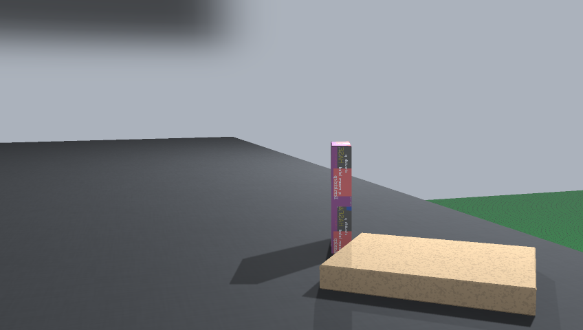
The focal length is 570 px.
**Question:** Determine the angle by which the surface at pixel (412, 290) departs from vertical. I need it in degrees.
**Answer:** 0

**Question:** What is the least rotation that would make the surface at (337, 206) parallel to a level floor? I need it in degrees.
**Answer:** 90

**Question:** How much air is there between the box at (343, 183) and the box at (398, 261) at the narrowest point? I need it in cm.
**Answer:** 0.5

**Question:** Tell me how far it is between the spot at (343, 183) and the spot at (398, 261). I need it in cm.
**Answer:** 9.5

